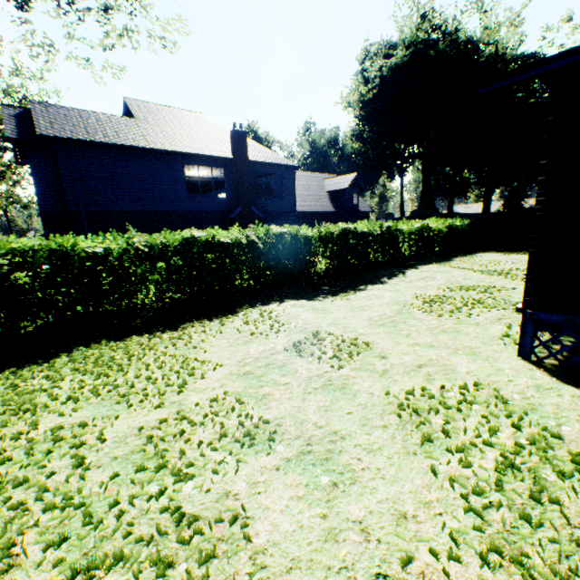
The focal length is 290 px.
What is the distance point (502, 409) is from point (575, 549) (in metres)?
1.73

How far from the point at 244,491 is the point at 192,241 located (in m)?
7.59

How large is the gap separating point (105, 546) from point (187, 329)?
519 cm

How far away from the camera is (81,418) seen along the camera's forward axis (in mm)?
3986

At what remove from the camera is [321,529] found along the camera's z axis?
237 centimetres

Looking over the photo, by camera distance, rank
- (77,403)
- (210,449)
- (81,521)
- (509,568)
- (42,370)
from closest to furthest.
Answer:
(509,568) → (81,521) → (210,449) → (77,403) → (42,370)

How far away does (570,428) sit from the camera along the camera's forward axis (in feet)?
10.8

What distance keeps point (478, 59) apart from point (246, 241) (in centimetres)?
3626

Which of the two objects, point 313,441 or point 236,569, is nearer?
point 236,569

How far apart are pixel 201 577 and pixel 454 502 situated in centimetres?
211

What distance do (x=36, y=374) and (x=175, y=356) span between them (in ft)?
7.60

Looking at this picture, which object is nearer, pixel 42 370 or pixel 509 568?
pixel 509 568

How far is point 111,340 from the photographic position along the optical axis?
21.8 ft

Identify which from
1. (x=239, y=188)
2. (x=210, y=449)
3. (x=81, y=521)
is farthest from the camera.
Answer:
(x=239, y=188)

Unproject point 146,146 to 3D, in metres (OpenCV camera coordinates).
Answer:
(-8.14, -8.14, 16.44)

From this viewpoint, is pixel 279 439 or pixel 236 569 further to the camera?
pixel 279 439

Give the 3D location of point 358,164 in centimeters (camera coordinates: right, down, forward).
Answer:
(1529, -2805, 6481)

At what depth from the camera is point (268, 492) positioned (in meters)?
2.72

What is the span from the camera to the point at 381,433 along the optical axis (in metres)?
3.38

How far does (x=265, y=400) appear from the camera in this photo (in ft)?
13.7

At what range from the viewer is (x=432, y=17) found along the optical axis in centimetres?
3731

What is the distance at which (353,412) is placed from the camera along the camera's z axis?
378cm

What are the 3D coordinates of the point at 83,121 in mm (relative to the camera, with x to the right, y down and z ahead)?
(-11208, -9139, 15766)
